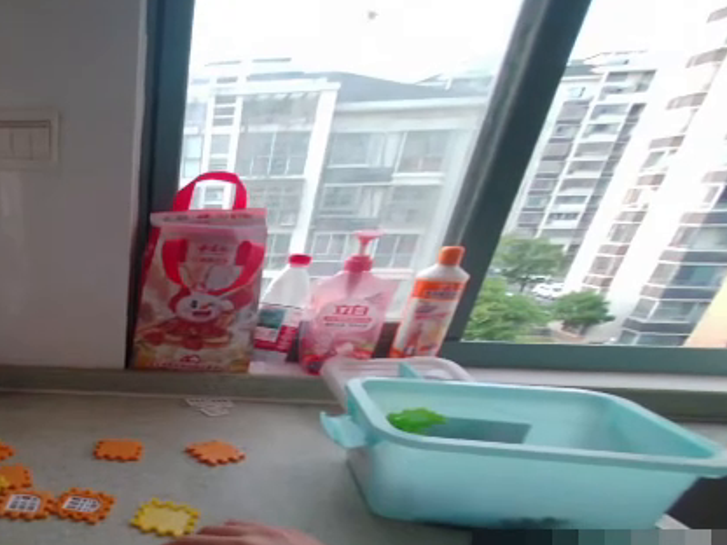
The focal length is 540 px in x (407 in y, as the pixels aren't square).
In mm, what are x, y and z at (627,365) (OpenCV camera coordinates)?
(386, 215, 1182)

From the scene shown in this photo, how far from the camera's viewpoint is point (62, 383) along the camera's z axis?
71.1 centimetres

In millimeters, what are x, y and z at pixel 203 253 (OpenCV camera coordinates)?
(-177, -43, 705)

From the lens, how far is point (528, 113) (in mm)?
926

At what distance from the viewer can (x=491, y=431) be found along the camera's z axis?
2.170ft

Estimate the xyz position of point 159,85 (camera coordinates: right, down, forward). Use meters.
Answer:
(-0.249, -0.327, 0.763)

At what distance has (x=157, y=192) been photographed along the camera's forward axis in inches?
31.35

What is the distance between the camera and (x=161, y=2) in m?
0.74

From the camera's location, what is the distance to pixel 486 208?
3.109 ft

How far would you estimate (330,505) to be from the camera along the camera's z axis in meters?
0.53

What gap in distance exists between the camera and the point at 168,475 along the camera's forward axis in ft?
1.66

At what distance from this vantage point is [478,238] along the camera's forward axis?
952mm
